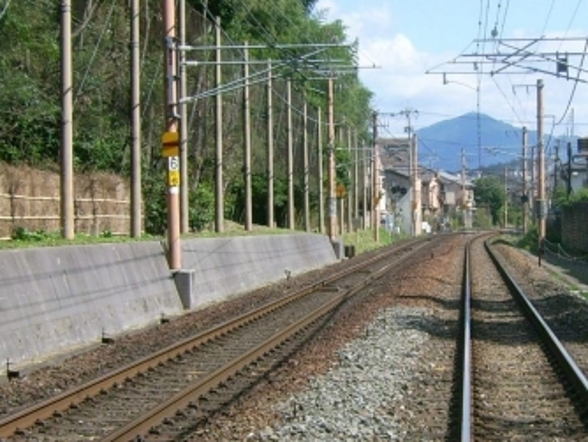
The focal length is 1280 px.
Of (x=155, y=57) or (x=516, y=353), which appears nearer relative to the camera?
(x=516, y=353)

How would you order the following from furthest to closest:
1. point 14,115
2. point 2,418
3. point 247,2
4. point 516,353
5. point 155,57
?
1. point 247,2
2. point 155,57
3. point 14,115
4. point 516,353
5. point 2,418

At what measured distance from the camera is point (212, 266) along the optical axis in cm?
3407

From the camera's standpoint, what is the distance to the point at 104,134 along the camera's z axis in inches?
1462

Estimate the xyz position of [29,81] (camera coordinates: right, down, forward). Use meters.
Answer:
(-6.50, -3.41, 31.85)

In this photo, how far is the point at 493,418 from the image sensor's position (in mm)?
12944

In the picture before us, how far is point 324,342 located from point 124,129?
20.6m

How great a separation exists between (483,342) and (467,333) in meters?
0.31

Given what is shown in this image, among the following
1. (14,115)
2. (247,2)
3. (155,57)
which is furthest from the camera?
(247,2)

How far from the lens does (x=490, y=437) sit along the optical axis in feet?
38.6

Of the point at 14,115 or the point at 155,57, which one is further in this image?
the point at 155,57

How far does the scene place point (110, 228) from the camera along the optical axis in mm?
37630

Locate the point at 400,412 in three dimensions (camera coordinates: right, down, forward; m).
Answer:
(1.11, 1.99, 13.25)

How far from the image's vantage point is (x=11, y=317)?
1898cm

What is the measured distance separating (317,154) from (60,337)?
5826cm

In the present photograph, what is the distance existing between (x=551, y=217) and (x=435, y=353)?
58.9 m

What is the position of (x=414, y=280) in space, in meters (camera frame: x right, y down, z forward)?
(3.64, 1.81, 38.51)

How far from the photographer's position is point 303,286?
37932 mm

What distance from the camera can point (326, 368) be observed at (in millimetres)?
16952

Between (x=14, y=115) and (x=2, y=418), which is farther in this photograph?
(x=14, y=115)

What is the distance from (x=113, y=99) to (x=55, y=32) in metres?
5.02

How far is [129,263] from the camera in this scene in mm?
26291

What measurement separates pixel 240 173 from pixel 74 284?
122 feet
